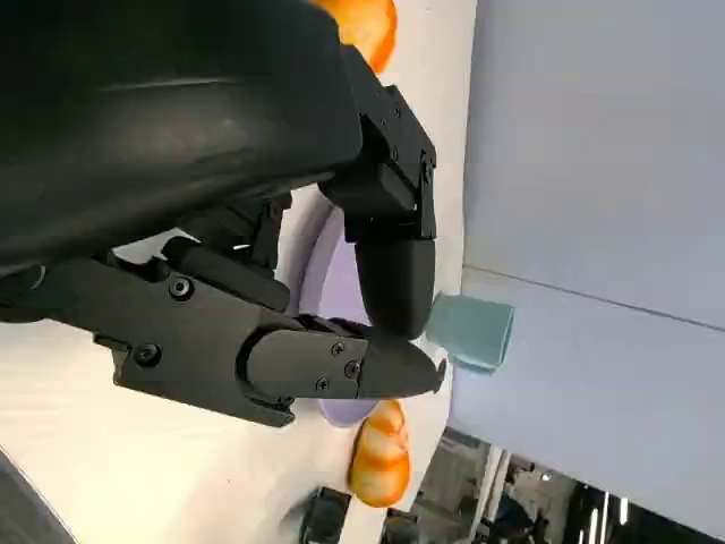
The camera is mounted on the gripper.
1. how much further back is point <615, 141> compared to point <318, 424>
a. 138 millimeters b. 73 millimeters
a
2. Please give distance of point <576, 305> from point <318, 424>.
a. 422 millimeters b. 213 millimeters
a
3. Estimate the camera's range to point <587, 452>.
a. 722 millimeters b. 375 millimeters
a
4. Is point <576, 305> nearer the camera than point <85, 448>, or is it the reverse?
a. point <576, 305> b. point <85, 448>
b
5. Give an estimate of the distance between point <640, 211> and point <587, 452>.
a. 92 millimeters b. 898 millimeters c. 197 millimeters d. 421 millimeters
d
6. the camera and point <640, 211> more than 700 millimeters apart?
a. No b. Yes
a
